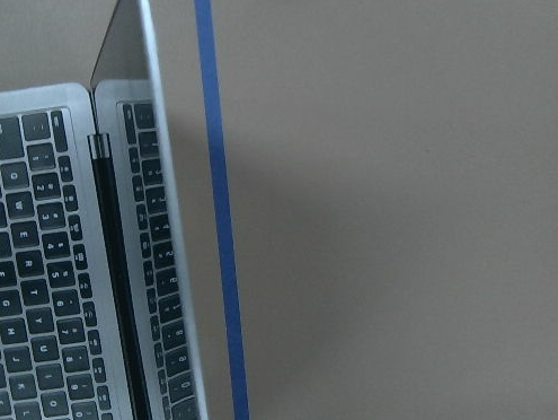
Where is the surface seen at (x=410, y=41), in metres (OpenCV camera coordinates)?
(0.082, -0.105, 0.327)

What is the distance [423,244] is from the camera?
0.346 meters

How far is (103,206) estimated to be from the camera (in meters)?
0.320

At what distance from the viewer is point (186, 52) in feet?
1.063

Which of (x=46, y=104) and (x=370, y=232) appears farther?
(x=370, y=232)

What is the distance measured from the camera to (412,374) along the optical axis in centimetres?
35.8

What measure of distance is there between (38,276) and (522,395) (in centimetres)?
32.3

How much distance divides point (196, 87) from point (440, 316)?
21.7 centimetres

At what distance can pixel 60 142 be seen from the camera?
0.314 metres

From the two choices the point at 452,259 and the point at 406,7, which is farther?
the point at 452,259

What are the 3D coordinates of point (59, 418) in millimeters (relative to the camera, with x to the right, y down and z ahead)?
(-143, 135, 338)

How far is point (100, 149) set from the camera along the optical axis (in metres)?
0.316

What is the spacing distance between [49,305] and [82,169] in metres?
0.088

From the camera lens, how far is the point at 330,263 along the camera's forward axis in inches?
13.71

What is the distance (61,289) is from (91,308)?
0.074 ft

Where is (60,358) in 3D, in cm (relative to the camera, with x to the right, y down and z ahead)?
(-14.0, 9.5, 33.2)

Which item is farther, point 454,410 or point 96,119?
point 454,410

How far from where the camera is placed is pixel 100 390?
0.340 m

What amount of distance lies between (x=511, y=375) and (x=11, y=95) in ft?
1.200

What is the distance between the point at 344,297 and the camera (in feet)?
1.153

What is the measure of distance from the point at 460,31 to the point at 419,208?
11.3cm
